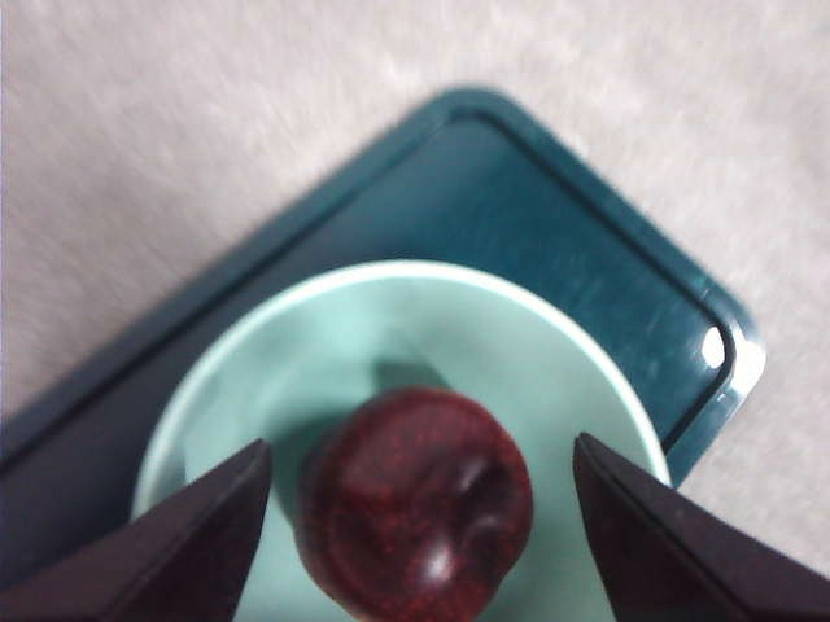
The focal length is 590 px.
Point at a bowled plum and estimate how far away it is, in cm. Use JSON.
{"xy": [415, 503], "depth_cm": 13.4}
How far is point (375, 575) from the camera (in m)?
0.13
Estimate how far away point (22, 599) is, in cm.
7.0
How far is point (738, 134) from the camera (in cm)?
26.0
